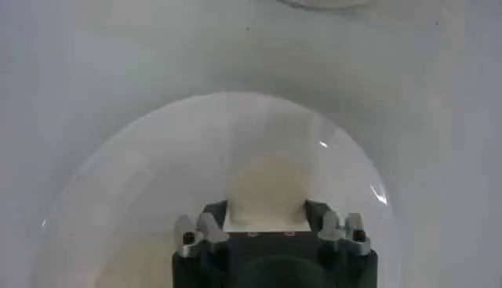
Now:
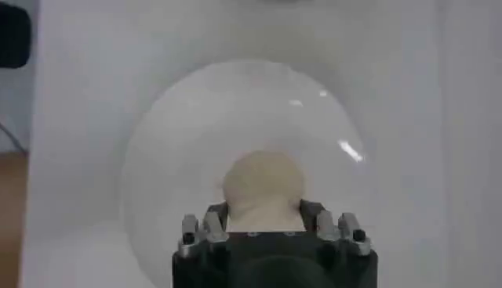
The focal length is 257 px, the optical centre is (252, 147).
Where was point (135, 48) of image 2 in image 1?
[93, 54]
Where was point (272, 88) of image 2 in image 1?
[285, 133]
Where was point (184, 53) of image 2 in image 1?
[165, 69]
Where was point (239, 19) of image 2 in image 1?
[253, 25]
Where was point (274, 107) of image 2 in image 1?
[285, 161]
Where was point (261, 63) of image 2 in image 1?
[274, 97]
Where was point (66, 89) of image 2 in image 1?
out of view
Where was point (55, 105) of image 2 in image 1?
out of view
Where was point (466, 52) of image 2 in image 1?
out of view
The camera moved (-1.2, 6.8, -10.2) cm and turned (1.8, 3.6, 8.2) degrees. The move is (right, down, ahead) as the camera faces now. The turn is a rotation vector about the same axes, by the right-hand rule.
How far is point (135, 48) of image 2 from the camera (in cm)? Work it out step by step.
Same point in image 1: (93, 54)
Lens distortion: small
Without the rotation = (93, 54) rotated by (-1.8, -3.6, -8.2) degrees = (60, 85)
Shift in x = 60 − 135 = -75 px
Pixels from centre = 60 − 252 = -192 px
Depth = (focal length × move right − pixels from centre × move ahead) ÷ shift = (257 × (-1.2) − (-192) × (-10.2)) ÷ (-75) = (-308.4 − 1958.4) ÷ (-75) = -2266.8 ÷ (-75) = 30.2 cm
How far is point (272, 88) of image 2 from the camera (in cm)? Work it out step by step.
Same point in image 1: (285, 133)
Lens distortion: small
Without the rotation = (285, 133) rotated by (-1.8, -3.6, -8.2) degrees = (267, 138)
Shift in y = 138 − 88 = 50 px
Pixels from centre = 138 − 147 = -9 px
Depth = (focal length × move down − pixels from centre × move ahead) ÷ shift = (257 × 6.8 − (-9) × (-10.2)) ÷ 50 = (1747.6 − 91.8) ÷ 50 = 1655.8 ÷ 50 = 33.1 cm
